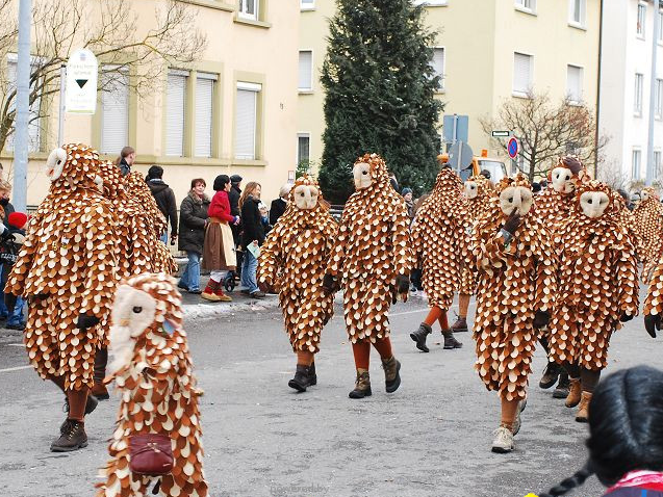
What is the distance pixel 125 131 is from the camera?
2340 centimetres

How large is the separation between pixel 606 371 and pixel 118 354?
7921 millimetres

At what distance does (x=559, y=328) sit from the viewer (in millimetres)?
9219

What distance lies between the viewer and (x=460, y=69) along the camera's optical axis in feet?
129

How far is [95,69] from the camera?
598 inches

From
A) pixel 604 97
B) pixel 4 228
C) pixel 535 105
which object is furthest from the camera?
pixel 604 97

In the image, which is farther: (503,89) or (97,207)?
(503,89)

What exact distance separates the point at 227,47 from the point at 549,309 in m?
17.9

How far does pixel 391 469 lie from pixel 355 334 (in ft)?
8.77

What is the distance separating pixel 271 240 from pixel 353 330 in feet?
3.79

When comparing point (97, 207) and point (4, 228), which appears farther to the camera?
point (4, 228)

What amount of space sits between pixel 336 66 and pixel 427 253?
21.6 meters

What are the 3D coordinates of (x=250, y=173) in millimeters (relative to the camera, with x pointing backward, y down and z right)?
(-26505, -1650, -1775)

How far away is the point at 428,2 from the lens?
1567 inches

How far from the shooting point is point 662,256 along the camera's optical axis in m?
7.88

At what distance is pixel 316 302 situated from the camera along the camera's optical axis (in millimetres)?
10239

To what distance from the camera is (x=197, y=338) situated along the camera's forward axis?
14.0 m

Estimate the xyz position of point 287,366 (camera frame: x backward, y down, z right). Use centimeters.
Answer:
(-1180, 115, -42)

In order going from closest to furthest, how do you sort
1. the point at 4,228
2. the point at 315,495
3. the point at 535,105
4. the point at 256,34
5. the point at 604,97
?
the point at 315,495, the point at 4,228, the point at 256,34, the point at 535,105, the point at 604,97

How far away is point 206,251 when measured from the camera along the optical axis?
18.0m

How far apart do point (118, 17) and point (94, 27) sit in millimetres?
537

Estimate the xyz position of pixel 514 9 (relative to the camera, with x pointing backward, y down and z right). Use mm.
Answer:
(-39804, -7809, 5985)

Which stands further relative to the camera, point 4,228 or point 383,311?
point 4,228
